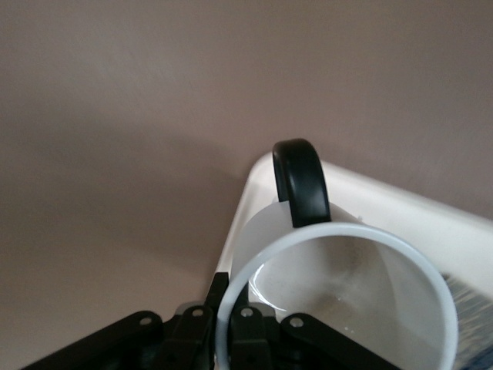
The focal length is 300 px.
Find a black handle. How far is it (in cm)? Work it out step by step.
Pixel: (300, 181)
Opposite edges: (292, 140), (308, 224)
Apparent span = sqrt((308 - 292)^2 + (224 - 140)^2) = 86 px
Real span ≈ 3.8 cm
Distance from the camera = focal length * real span / apparent span = 300 * 3.8 / 86 = 13.3 cm
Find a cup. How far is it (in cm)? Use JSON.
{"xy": [305, 257], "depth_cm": 18.5}
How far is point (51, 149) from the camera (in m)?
0.299
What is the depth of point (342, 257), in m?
0.186
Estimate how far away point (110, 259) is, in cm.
30.8
